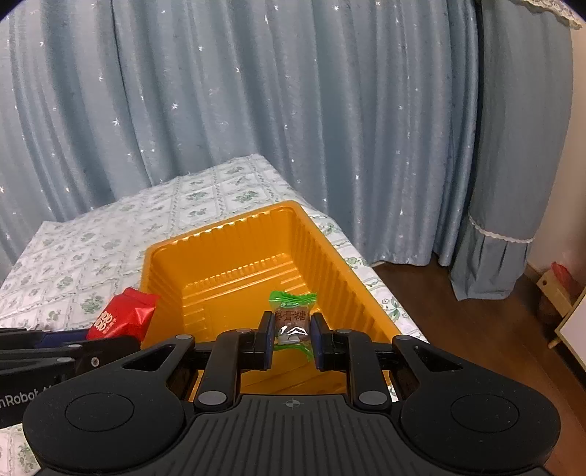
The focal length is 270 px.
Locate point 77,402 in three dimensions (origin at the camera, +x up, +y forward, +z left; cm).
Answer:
(-3.6, 4.3, 5.1)

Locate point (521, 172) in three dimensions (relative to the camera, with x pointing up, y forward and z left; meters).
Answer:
(0.297, 0.710, -0.841)

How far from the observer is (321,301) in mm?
297

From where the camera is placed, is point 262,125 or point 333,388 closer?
point 333,388

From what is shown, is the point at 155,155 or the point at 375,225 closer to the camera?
the point at 155,155

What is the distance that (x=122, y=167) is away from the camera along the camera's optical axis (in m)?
0.650

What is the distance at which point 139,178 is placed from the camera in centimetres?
68.8

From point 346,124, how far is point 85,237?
2.662ft

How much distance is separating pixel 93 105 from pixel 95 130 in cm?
7.4

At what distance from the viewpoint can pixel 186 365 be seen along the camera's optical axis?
0.256 ft

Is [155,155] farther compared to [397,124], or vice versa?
[397,124]

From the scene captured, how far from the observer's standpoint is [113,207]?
0.645 m

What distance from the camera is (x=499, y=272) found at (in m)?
0.990

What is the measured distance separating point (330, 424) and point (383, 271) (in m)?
1.398

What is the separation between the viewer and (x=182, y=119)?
2.279ft

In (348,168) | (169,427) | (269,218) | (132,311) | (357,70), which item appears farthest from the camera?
(348,168)

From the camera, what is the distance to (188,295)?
34.4 centimetres

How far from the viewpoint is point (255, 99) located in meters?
0.713

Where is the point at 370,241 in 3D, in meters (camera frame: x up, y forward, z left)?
(0.055, 1.206, -0.353)

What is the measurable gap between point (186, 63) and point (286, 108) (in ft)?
1.132

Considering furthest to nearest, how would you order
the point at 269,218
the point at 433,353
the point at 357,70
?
1. the point at 357,70
2. the point at 269,218
3. the point at 433,353

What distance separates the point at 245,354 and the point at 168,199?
60.0 centimetres

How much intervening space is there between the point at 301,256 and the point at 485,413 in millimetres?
299
